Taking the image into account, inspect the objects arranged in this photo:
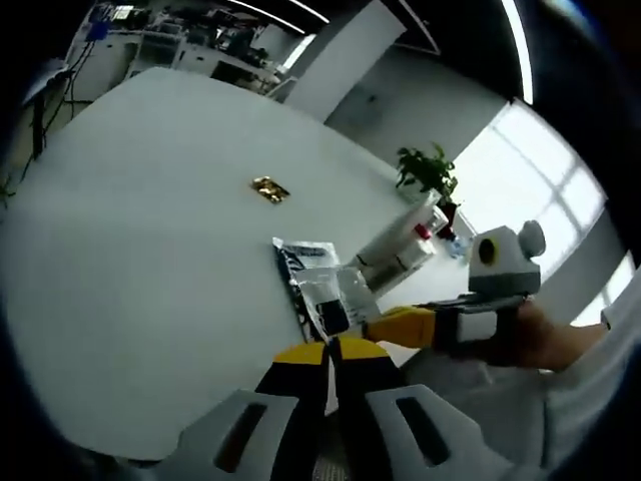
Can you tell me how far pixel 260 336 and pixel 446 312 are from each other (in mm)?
168

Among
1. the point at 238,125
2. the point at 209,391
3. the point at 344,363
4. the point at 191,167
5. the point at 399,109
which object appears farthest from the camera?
the point at 399,109

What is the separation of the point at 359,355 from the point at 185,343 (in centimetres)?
15.2

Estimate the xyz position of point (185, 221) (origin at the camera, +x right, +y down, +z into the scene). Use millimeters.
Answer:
(-167, -22, 215)

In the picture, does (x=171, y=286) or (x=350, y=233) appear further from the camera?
(x=350, y=233)

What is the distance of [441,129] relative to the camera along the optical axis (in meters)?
2.176

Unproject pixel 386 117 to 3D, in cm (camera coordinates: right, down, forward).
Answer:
(92.6, -184.7, 272.6)

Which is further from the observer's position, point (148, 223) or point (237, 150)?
point (237, 150)

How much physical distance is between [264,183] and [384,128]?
3.020 metres

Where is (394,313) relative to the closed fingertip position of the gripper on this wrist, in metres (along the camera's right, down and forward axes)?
(0.055, 0.004, 0.023)

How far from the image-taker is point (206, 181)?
0.913 ft

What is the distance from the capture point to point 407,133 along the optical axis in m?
2.520

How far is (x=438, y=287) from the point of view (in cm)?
55.7

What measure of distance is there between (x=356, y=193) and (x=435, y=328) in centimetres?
53.3

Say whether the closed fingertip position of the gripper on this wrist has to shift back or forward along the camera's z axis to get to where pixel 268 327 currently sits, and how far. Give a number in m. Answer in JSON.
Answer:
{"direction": "forward", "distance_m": 0.077}

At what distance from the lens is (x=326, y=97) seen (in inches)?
97.99

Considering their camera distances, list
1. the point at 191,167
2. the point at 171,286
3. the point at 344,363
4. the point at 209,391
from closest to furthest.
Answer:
the point at 344,363
the point at 209,391
the point at 171,286
the point at 191,167

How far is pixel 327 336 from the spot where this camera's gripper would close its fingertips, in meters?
0.012

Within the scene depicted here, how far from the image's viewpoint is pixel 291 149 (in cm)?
55.6

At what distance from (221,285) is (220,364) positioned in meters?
0.083

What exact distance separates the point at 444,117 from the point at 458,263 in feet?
7.378

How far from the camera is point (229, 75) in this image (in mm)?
2310

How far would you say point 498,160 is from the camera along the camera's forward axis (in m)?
1.706

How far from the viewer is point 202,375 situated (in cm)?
12.9

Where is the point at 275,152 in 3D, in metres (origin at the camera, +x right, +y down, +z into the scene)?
(-0.121, -0.215, 0.483)

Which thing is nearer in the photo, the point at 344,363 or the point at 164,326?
the point at 344,363

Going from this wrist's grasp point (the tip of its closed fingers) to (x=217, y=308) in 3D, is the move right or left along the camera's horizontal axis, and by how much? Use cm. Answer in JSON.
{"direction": "left", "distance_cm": 10.2}
